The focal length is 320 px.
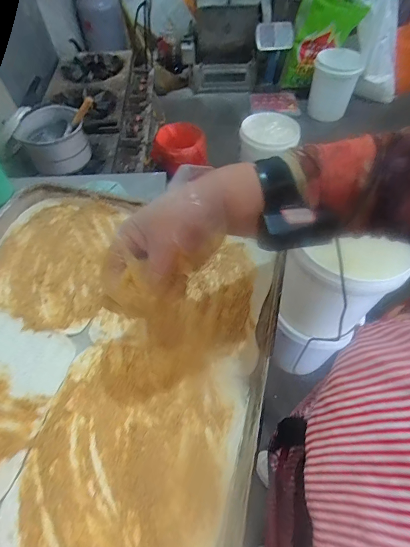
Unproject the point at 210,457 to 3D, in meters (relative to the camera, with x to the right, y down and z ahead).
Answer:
(0.005, 0.170, 0.296)

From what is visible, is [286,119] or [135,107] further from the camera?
[135,107]

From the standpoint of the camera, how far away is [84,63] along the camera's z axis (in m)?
1.907

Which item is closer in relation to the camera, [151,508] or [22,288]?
[151,508]

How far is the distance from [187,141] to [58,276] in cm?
153.5

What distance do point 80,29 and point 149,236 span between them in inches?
107.99

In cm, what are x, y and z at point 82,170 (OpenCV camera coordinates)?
(-55.0, -46.2, 143.0)

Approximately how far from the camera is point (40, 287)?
0.405 m

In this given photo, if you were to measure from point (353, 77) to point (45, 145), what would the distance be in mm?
2255

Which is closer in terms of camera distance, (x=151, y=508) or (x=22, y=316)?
(x=151, y=508)

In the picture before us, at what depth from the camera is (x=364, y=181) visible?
296 millimetres

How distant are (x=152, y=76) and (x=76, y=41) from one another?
0.525m

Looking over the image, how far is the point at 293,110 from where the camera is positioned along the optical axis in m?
2.396

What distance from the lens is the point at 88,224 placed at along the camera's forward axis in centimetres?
46.2

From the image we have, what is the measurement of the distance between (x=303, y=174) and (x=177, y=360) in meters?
0.228

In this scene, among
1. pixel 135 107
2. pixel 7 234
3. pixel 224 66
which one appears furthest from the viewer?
pixel 224 66

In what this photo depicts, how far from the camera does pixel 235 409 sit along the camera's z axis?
0.323m

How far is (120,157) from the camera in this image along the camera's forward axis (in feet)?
5.370

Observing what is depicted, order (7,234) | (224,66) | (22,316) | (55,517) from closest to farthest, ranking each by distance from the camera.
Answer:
(55,517), (22,316), (7,234), (224,66)

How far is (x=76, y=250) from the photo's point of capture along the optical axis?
0.435 metres

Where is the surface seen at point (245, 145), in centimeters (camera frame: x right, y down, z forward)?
(21.1, -67.4, 167.6)

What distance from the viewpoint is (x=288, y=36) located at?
207.7cm

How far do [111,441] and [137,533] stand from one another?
0.077m
